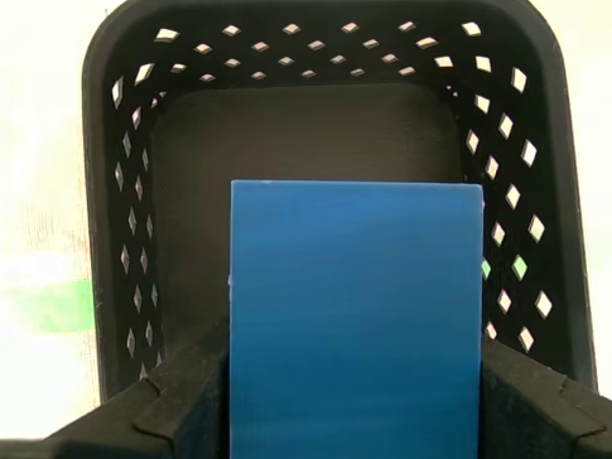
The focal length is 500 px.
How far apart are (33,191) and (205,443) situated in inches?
5.80

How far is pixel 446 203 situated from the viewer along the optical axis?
79mm

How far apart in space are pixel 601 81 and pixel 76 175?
0.714 ft

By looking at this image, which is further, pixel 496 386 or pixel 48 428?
pixel 48 428

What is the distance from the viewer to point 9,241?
17.6cm

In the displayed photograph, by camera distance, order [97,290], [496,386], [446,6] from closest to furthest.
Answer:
[496,386]
[97,290]
[446,6]

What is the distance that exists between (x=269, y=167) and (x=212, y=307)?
0.190 feet

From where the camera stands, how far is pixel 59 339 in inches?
6.94

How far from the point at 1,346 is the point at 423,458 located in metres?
0.16

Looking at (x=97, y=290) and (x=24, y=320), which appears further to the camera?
(x=24, y=320)

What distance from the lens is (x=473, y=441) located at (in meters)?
0.08

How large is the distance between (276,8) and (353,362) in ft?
0.36

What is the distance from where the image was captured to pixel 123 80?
0.476ft

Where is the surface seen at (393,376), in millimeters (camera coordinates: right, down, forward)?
(14, 23, 77)

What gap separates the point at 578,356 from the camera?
144 millimetres

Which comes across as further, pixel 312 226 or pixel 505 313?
pixel 505 313

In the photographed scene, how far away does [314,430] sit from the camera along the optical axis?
7.5 cm

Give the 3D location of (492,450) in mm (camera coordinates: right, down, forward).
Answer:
(29, 34, 75)

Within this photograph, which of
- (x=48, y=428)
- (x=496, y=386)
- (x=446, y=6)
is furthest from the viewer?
(x=48, y=428)

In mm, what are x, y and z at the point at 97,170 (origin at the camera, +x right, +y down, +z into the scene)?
(-56, -16, 132)

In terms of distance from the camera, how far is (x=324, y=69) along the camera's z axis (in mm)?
185

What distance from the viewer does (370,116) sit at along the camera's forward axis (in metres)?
0.20

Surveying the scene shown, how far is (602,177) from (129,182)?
190 mm
